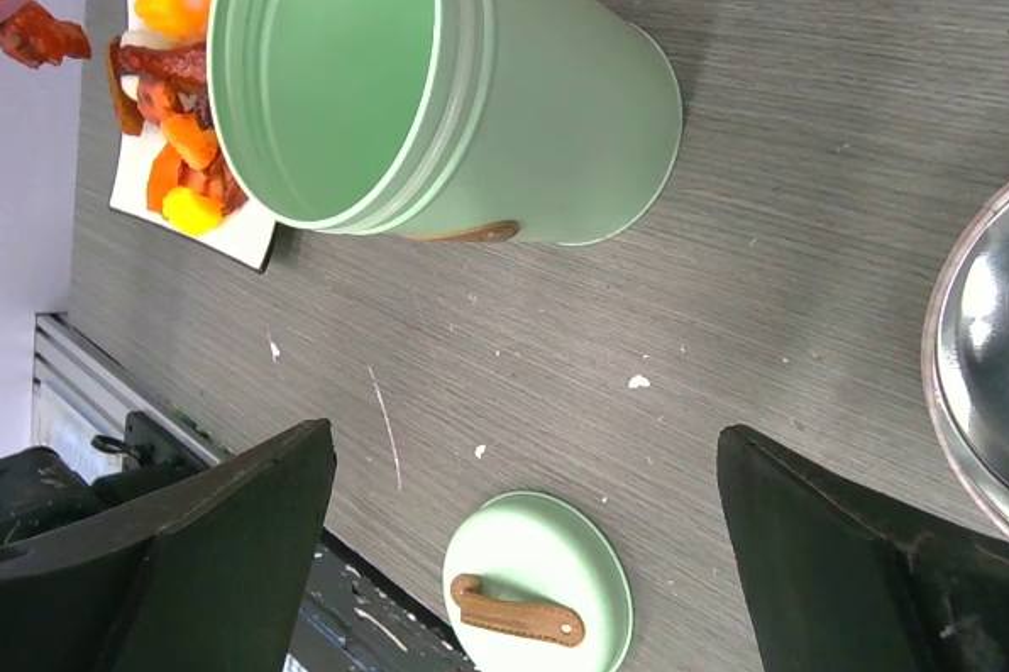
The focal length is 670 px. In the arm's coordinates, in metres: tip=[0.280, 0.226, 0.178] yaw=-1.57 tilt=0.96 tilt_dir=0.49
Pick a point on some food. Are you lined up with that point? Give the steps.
Food: at (36, 38)
Where the gripper would land if lowered straight down: (739, 378)
Offset right in the image ≈ -0.336 m
Offset up in the image ≈ 0.173 m
Image right, in the arm's axes = (cos(yaw), sin(yaw)) = (cos(-1.57), sin(-1.57)) = (0.001, -1.000)
Image up, in the arm's axes = (-sin(yaw), cos(yaw)) = (1.000, 0.001)
Move = offset right × image right + offset up × image up = -0.336 × (0.001, -1.000) + 0.173 × (1.000, 0.001) = (0.173, 0.336) m
New position = tip + move = (0.280, 0.226) + (0.173, 0.336) = (0.453, 0.562) m
Length of the move = √(0.173² + 0.336²) = 0.378 m
Lined up (within 0.02 m)? 0.378 ≥ 0.02, so no
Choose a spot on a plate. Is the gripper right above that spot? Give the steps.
Plate: at (242, 239)
Where the gripper would land if lowered straight down: (739, 378)
Offset right in the image ≈ -0.325 m
Offset up in the image ≈ 0.077 m
Image right, in the arm's axes = (cos(yaw), sin(yaw)) = (cos(-1.57), sin(-1.57)) = (0.001, -1.000)
Image up, in the arm's axes = (-sin(yaw), cos(yaw)) = (1.000, 0.001)
Move = offset right × image right + offset up × image up = -0.325 × (0.001, -1.000) + 0.077 × (1.000, 0.001) = (0.077, 0.325) m
New position = tip + move = (0.280, 0.226) + (0.077, 0.325) = (0.357, 0.551) m
Length of the move = √(0.077² + 0.325²) = 0.334 m
Lined up (within 0.02 m)? 0.334 ≥ 0.02, so no
